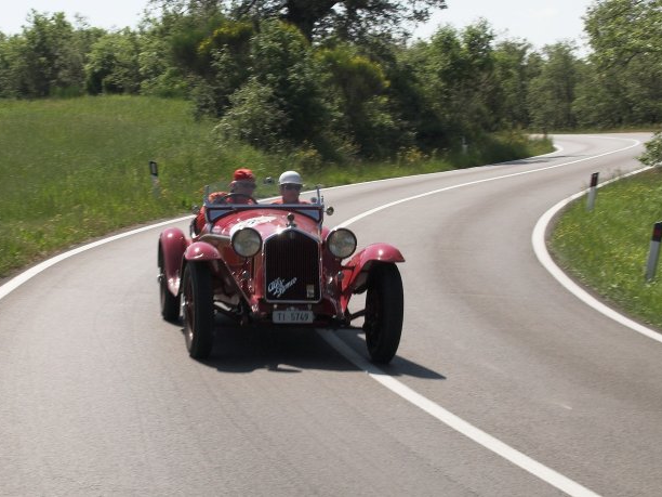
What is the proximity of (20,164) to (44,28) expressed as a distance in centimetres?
5280

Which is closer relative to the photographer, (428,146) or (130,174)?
(130,174)

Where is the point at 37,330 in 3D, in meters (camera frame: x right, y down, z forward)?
(-2.62, 0.73, 9.83)

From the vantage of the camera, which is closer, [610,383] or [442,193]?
[610,383]

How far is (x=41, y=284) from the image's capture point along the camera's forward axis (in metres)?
12.6

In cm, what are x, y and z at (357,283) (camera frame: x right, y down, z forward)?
(22, 29, 908)

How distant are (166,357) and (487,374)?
2555mm

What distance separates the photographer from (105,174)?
25.3 meters

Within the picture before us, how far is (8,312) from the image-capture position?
1081 cm

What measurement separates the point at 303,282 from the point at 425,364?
118 centimetres

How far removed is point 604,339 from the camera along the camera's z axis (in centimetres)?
1014

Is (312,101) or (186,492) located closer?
(186,492)

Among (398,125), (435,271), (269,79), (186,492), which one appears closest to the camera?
(186,492)

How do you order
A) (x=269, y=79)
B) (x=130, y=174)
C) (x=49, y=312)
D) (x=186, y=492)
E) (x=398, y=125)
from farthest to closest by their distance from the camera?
(x=398, y=125)
(x=269, y=79)
(x=130, y=174)
(x=49, y=312)
(x=186, y=492)

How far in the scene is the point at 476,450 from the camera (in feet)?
21.0

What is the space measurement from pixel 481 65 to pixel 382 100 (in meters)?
7.07

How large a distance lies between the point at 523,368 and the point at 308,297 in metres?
1.80

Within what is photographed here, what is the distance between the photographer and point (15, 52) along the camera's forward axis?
79.5 m

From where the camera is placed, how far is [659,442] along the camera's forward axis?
21.9 ft

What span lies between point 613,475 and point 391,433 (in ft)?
4.59

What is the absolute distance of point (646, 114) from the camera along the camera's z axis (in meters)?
73.4

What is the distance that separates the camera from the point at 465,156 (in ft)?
127

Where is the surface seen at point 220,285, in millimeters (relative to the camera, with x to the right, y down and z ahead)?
(-926, 307, 9175)
